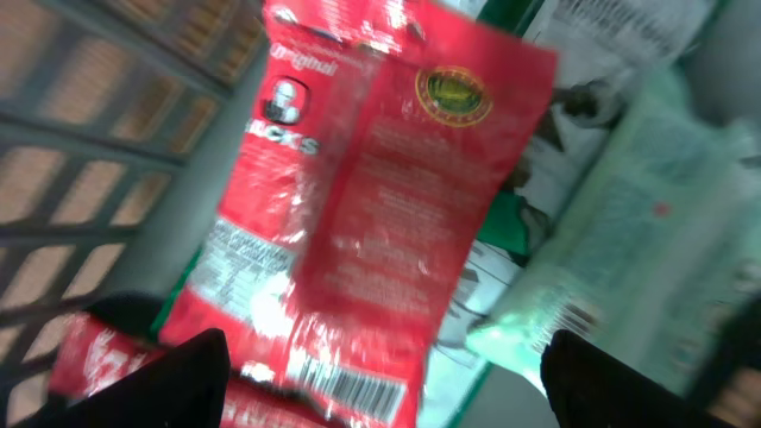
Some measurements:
- I need to line up with the red packet. How far sideways in mm?
- 4 mm left
- sideways and vertical correction to aim the gripper at the pale green pack in mm?
- 96 mm right / 14 mm up
- How far are you from the barcode? Measure from the fingertips. Give it in mm.
- 52 mm
- In the camera's picture, would you move the gripper up or down to point at the red packet?
- up
- How far in front of the end effector tip, along its axis, is the pale green pack in mm?
- 58 mm
